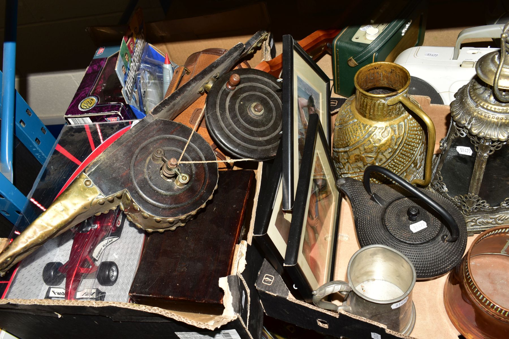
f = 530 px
Nearer to camera: the cast iron teapot at (407, 221), or the point at (375, 40)? Answer: The cast iron teapot at (407, 221).
Estimate the real-world distance between the purple toy box at (99, 92) and the cast iron teapot at (407, 221). (Unit: centimetres) Answer: 55.0 centimetres.
Please compare the purple toy box at (99, 92) and the toy packaging blister pack at (83, 262) and say which is nearer to the camera. Answer: The toy packaging blister pack.
distance from camera to the brass embossed jug at (383, 126), in centimetres? Answer: 73.3 centimetres.
the depth at the point at (498, 182), in centimetres? Answer: 71.7 centimetres.
Estimate how far from the lens the point at (235, 127) is. (Unit: centimetres) Answer: 77.7 centimetres.
How far away does the point at (234, 197) sit from the point where this was shot, in centimetres? Answer: 78.1 centimetres.
